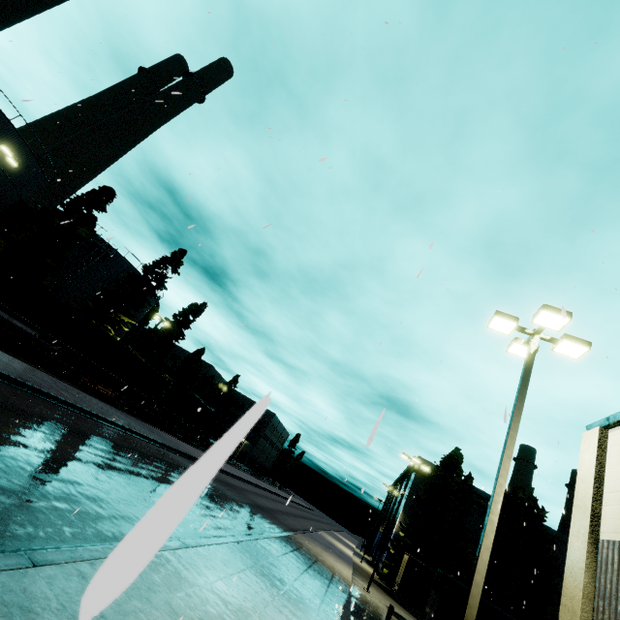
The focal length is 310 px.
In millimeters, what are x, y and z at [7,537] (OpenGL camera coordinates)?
(-5054, -3793, -5176)

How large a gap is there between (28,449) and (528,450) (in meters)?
65.2

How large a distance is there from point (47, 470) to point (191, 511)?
700 cm

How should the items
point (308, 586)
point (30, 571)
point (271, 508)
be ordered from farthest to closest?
1. point (271, 508)
2. point (308, 586)
3. point (30, 571)

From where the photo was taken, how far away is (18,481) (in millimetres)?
6949

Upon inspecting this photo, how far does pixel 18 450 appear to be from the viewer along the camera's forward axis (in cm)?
835

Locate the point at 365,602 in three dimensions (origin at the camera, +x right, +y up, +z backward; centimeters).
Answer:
(336, -1762, -1870)

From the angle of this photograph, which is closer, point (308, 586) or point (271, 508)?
point (308, 586)

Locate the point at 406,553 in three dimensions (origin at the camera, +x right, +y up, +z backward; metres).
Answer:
(7.24, -18.30, -23.28)

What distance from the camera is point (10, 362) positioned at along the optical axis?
53.8ft

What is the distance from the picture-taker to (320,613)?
1071 cm

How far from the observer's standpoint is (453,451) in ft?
122

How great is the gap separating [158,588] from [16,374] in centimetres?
1452

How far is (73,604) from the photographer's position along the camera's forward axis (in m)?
4.33

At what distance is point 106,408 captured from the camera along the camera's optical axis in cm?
2295

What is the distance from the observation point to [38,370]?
19.6m

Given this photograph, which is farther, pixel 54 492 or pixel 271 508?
pixel 271 508

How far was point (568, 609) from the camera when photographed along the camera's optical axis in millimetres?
6211

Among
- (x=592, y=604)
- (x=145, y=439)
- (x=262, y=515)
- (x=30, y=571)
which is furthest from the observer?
(x=262, y=515)

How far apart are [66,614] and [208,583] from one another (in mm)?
4348

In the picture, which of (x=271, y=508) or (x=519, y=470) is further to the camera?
(x=519, y=470)

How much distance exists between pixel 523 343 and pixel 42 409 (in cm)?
1885

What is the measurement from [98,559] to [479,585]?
24.0 feet
